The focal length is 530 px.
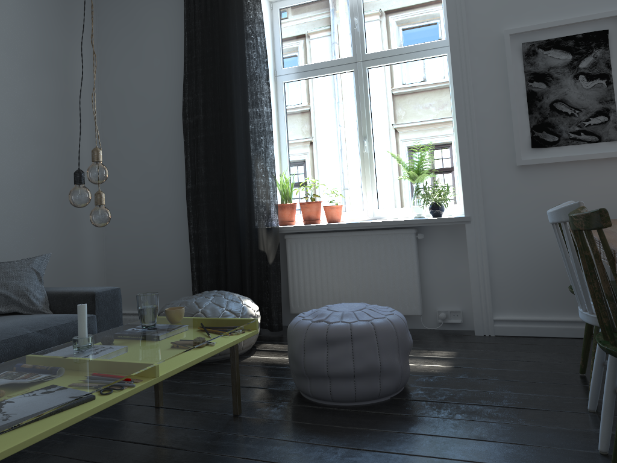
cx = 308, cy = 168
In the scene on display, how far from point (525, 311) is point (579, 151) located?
1060 mm

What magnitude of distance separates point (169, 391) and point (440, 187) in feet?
7.93

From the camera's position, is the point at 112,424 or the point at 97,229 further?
the point at 97,229

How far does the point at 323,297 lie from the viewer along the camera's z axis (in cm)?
391

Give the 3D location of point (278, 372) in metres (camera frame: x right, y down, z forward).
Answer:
(-0.17, 1.12, 2.91)

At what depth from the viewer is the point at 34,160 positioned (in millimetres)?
4137

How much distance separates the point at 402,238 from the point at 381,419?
5.42 feet

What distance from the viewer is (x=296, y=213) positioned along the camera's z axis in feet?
14.9

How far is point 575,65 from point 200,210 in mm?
2808

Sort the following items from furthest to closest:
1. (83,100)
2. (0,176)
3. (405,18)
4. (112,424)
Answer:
(83,100), (405,18), (0,176), (112,424)

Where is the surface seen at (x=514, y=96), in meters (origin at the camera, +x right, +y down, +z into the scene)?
(1.33, -0.46, 3.41)

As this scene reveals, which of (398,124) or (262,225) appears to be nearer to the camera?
(262,225)

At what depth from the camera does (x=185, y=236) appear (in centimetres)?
439

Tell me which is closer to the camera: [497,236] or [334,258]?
[497,236]

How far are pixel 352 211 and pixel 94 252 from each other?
2267mm

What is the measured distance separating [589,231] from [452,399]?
49.1 inches

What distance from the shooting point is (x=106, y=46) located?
4.83 m

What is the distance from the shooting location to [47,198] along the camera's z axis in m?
4.21

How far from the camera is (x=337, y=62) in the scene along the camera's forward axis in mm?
4450

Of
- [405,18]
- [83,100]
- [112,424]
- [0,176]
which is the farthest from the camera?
[83,100]

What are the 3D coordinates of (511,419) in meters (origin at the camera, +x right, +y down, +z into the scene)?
(0.80, 0.99, 2.09)

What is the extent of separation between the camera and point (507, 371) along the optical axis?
8.79 feet

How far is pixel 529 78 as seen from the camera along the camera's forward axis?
3.42m
